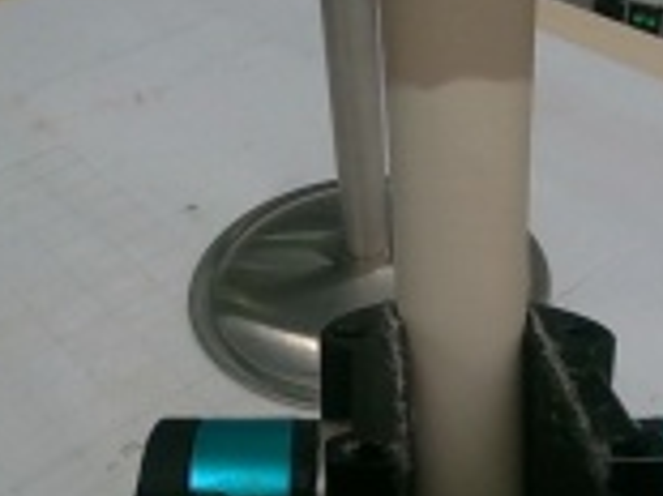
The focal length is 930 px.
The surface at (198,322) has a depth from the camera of thirty-seven centimetres.
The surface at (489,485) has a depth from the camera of nine centimetres.
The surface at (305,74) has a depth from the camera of fifty-four centimetres.
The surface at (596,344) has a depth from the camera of nine centimetres.
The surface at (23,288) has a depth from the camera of forty centimetres.
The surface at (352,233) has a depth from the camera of thirty-seven centimetres.
